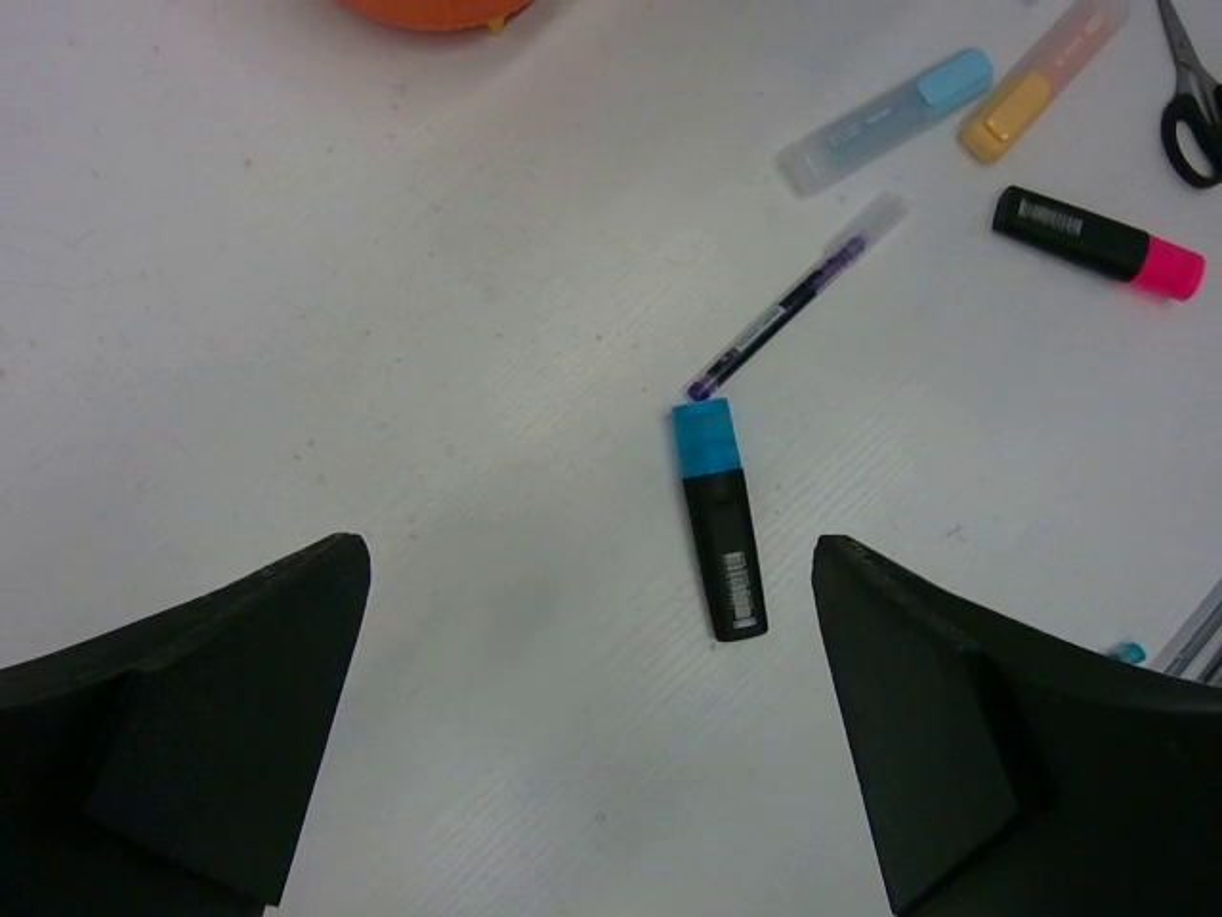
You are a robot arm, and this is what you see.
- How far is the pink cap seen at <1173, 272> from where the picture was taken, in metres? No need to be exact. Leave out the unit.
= 0.36
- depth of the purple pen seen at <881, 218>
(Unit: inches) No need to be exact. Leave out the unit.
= 14
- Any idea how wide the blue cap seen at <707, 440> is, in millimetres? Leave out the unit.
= 26
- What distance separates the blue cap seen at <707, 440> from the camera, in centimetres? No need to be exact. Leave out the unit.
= 32
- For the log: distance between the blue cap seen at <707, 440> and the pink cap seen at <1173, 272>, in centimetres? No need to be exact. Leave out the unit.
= 25
